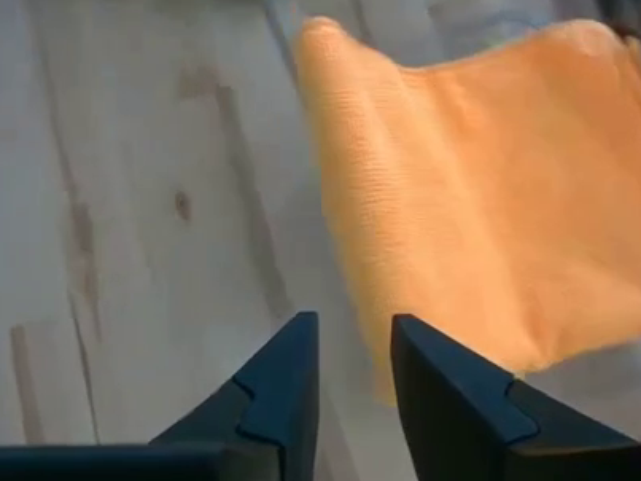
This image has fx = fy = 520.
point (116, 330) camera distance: 31.1 centimetres
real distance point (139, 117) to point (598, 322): 28.9 centimetres
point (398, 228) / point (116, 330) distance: 20.0 centimetres
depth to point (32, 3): 36.0 centimetres
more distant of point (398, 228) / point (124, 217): Point (124, 217)
